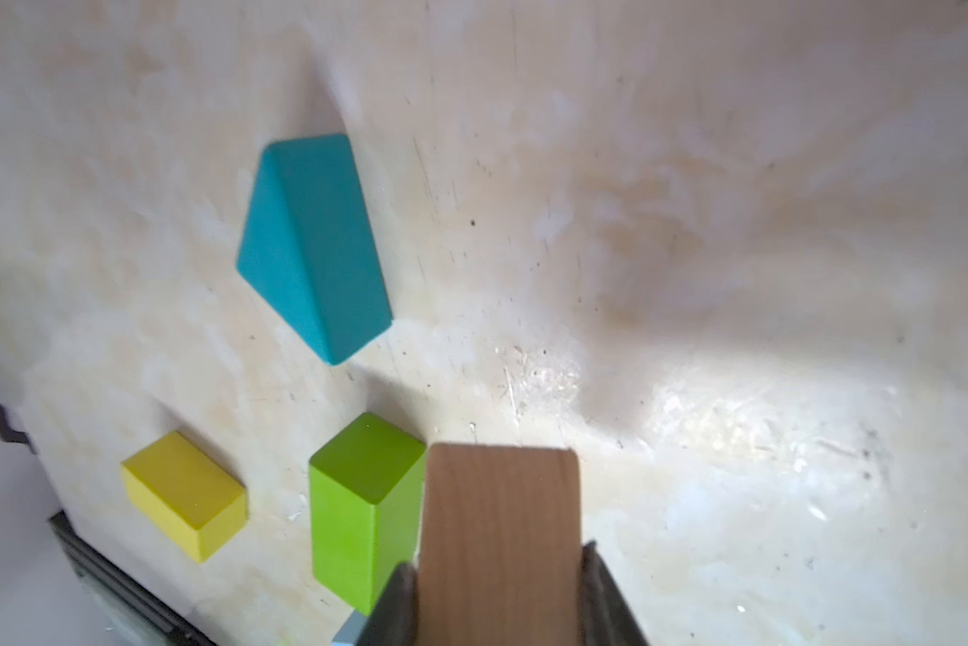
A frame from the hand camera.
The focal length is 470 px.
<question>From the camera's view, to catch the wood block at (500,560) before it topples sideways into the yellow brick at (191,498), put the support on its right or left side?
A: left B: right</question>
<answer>A</answer>
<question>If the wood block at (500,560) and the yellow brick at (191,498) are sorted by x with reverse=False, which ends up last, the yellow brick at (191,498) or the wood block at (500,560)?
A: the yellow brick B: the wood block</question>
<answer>B</answer>
